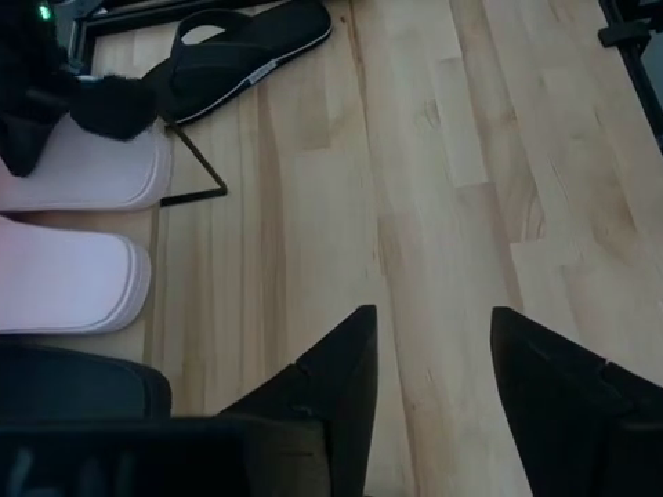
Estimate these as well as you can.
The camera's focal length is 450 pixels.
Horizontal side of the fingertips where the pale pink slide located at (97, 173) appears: left
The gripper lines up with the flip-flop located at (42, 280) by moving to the left.
